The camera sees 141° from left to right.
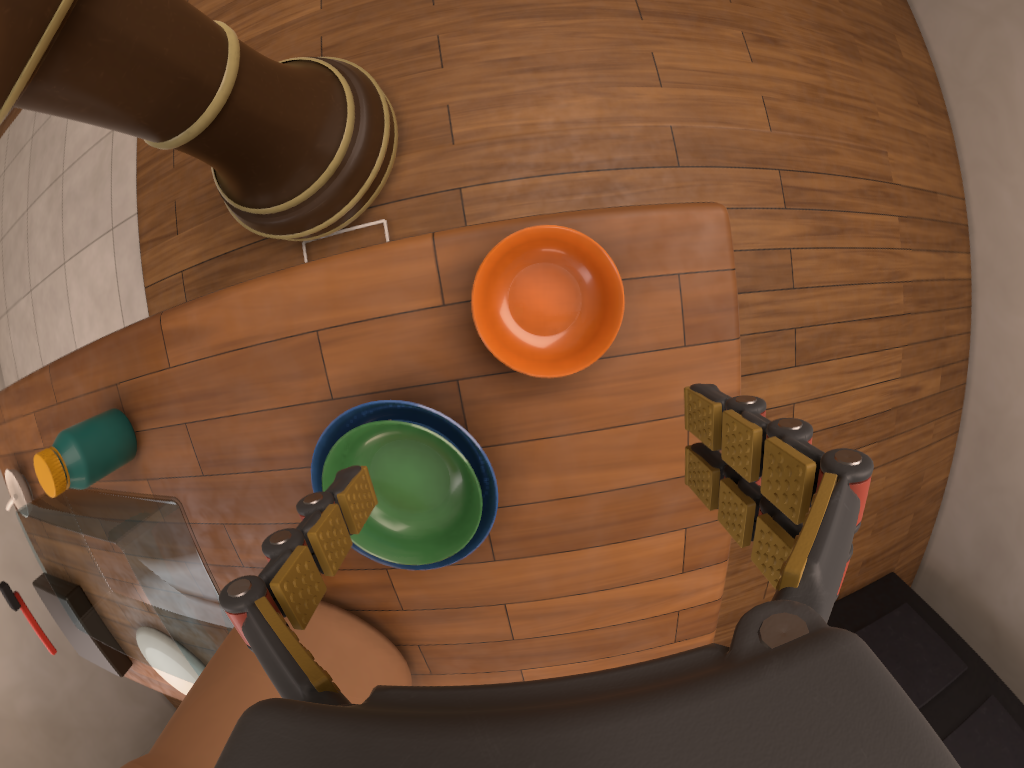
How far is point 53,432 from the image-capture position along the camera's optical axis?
346mm

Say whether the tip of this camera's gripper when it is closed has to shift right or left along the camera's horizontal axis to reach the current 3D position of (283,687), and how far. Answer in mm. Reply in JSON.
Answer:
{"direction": "left", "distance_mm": 54}

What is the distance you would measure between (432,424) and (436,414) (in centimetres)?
4.0

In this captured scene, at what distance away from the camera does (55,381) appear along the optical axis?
327 millimetres

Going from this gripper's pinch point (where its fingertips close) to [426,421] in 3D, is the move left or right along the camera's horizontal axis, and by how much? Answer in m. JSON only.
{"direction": "left", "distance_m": 0.075}

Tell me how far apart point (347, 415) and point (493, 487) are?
0.12m

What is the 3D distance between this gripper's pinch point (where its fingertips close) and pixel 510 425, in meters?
0.17

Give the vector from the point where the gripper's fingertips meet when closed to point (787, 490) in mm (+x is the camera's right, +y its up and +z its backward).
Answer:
(66, 4, 75)

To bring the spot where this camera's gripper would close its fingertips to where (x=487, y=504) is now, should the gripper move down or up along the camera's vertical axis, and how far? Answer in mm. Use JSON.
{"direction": "down", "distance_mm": 64}

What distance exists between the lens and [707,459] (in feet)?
0.48

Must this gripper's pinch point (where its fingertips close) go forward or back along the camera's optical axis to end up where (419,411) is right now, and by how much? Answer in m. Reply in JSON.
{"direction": "forward", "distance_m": 0.153}

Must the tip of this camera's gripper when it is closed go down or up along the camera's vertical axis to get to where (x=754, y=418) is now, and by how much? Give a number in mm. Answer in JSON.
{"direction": "up", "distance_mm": 21}

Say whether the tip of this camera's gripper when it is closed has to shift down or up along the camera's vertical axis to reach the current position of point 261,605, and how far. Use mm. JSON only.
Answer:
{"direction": "down", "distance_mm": 23}

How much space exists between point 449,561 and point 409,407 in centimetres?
13.2

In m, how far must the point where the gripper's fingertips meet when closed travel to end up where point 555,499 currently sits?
0.21

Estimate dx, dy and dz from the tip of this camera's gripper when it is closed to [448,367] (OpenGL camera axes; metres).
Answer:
(-0.057, 0.045, -0.162)

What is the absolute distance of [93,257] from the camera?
1.03m

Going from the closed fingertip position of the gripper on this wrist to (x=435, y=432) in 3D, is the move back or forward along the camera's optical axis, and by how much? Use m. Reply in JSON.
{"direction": "forward", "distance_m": 0.125}

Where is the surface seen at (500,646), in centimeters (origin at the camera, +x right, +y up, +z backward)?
(-1.3, -29.6, -40.6)

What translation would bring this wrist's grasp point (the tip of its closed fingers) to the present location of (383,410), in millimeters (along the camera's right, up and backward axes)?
(-108, 11, -152)
